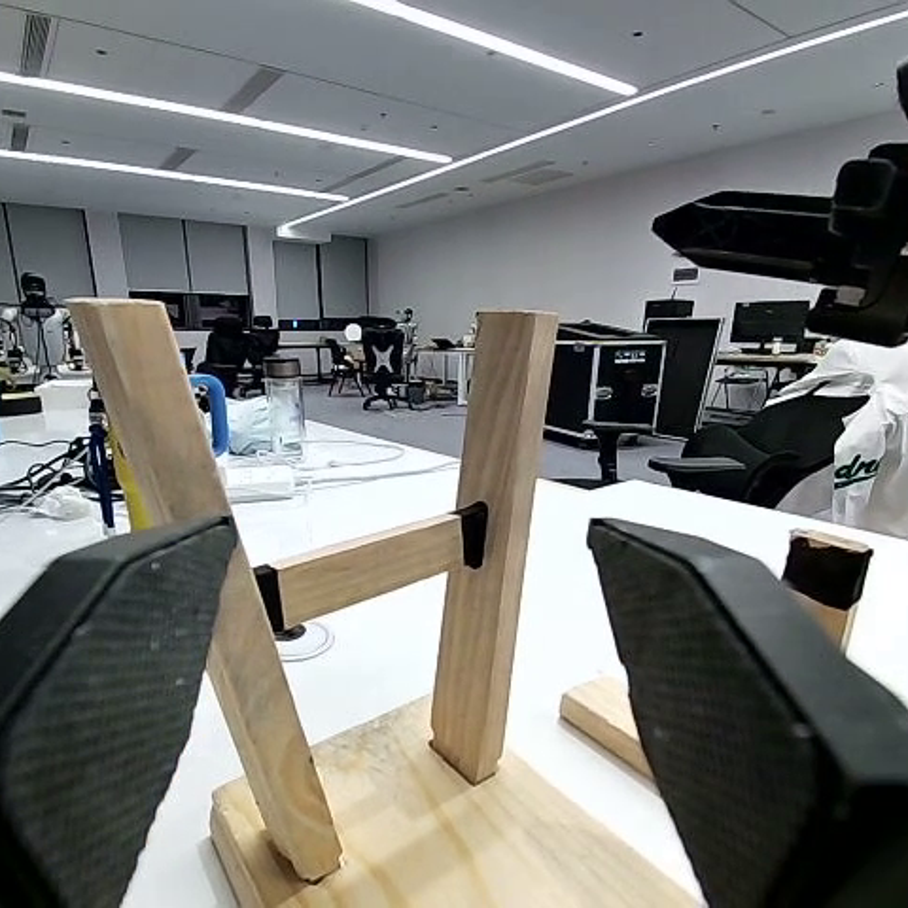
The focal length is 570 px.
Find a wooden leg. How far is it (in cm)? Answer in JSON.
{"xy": [502, 443], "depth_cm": 26.0}
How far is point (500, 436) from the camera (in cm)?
26.0
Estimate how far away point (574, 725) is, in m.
0.329
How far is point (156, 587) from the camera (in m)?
0.072
